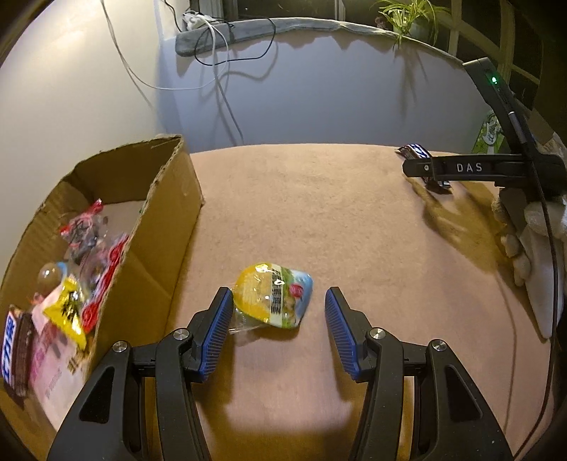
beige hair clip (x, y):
No beige hair clip in view.
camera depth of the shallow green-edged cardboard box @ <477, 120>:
Not in this picture.
3D dist the cardboard box @ <163, 227> to point <230, 360>:
3.3 inches.
camera range to point <125, 306>:
3.0 inches.
can see the table:
Yes.
